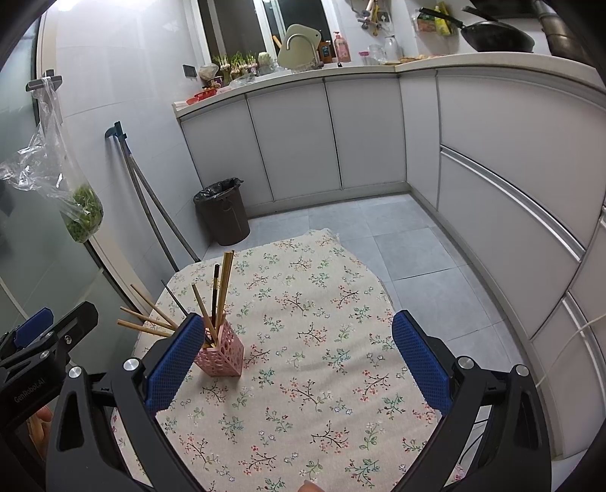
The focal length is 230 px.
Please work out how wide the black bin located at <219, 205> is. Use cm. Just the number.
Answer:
23
